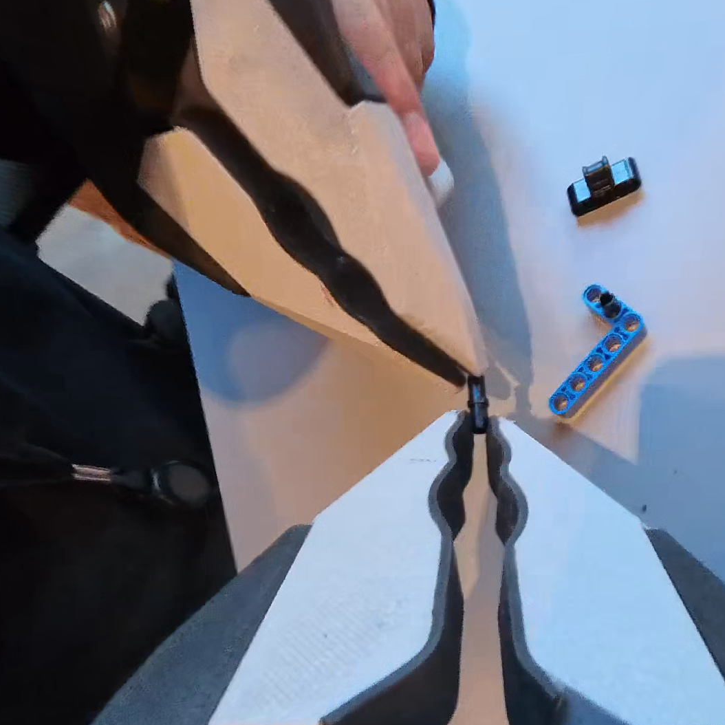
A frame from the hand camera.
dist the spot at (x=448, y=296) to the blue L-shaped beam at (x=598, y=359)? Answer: Looks like 6.0 centimetres.
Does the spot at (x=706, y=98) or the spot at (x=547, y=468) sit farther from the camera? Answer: The spot at (x=706, y=98) is further.
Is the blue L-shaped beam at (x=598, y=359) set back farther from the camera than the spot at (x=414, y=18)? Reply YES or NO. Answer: NO.
